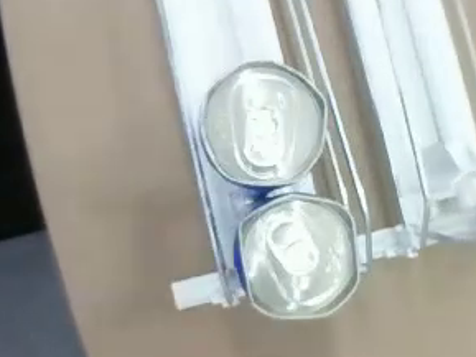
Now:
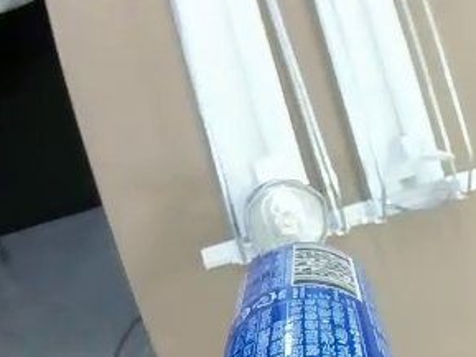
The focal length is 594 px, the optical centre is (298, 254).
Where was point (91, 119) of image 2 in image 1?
[36, 106]
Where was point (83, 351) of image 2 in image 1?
out of view
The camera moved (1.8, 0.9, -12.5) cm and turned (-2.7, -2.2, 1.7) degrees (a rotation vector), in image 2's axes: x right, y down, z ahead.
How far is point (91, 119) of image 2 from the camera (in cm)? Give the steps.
Same point in image 1: (36, 106)
Lens distortion: too large to triangulate
Depth by eye: about 47.5 cm
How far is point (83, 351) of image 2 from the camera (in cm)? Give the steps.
Same point in image 1: out of view, so can't triangulate
Depth by eye: about 138.9 cm
